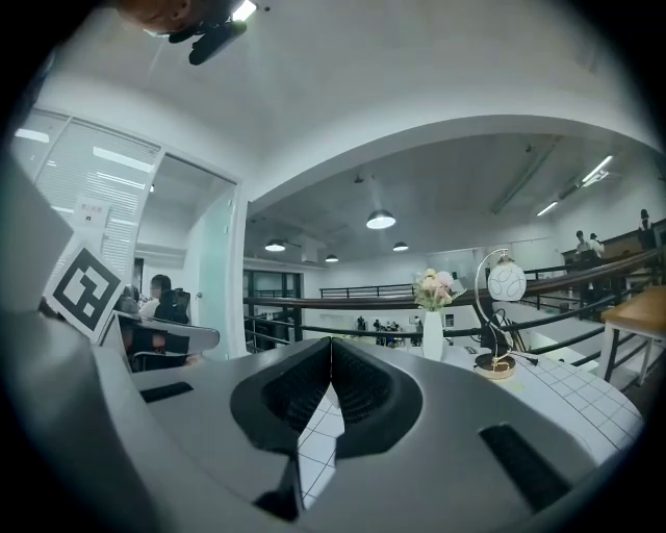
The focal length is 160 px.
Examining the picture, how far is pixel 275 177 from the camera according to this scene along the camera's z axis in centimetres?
157.3

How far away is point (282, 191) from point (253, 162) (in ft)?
2.60

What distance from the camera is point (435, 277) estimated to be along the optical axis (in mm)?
510

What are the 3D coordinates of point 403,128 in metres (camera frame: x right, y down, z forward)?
(0.512, -0.991, 0.884)

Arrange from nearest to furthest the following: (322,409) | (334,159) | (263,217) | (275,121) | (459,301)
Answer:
(322,409) → (459,301) → (334,159) → (275,121) → (263,217)

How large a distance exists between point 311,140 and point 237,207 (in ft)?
3.60

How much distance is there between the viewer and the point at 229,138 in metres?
1.49

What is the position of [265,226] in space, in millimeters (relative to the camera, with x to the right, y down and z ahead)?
(-2182, -1214, 4796)

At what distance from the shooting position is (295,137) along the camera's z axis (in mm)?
1559

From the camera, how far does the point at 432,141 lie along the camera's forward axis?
3.026 ft

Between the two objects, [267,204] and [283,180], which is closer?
[283,180]

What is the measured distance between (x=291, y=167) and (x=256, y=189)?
60.4cm

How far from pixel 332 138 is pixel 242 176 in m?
1.19

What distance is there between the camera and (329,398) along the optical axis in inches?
14.28

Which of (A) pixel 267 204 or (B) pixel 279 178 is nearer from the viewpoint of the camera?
(B) pixel 279 178

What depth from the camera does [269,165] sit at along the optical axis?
1734mm

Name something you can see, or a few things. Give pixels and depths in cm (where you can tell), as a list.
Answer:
- vase (432,334): 47.4 cm
- lamp (506,282)

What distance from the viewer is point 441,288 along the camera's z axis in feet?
1.56
